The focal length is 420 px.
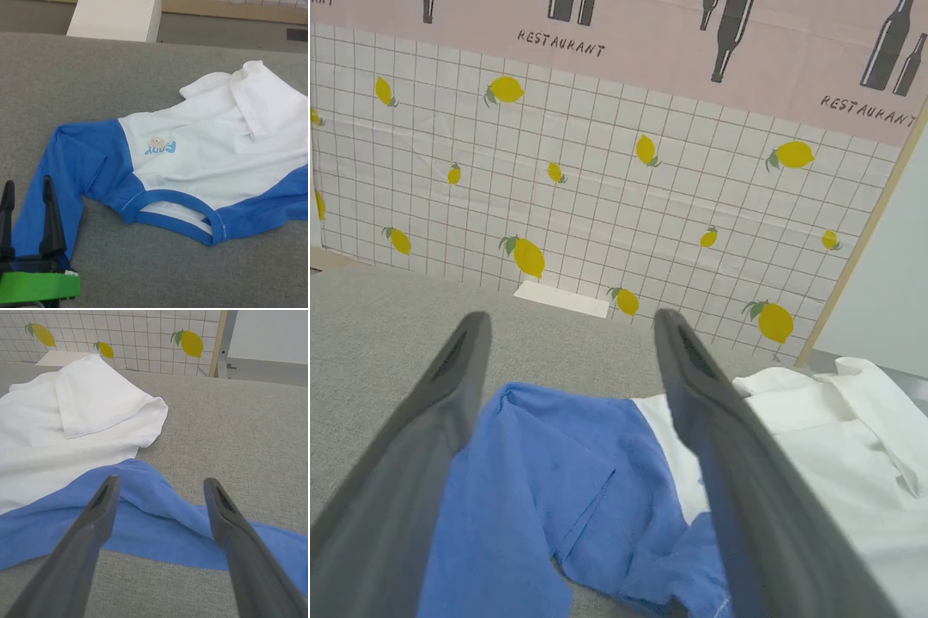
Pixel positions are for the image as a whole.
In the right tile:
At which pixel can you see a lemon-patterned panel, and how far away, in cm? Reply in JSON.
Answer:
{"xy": [566, 172], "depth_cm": 89.7}

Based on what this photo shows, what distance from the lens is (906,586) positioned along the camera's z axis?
0.272m

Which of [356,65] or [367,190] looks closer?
[356,65]

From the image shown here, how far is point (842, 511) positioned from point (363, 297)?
45.6 centimetres

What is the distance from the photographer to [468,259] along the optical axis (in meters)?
1.004

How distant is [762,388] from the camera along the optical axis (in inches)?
16.33

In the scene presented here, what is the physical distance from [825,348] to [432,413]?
1318mm

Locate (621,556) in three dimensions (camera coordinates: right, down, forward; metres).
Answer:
(0.001, 0.140, 0.243)

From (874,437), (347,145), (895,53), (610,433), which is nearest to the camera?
(610,433)

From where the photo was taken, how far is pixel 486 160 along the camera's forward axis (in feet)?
2.933

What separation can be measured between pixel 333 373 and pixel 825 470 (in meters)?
0.380

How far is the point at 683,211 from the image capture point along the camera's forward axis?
92.1 centimetres

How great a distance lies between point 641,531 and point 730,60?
0.825 m

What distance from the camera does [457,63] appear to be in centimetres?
80.9

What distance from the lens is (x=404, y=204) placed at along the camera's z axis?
94.9cm

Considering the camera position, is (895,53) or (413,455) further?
(895,53)

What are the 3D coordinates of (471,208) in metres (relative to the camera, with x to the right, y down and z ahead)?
(-0.347, -0.239, 0.945)

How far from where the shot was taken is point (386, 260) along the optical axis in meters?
1.004
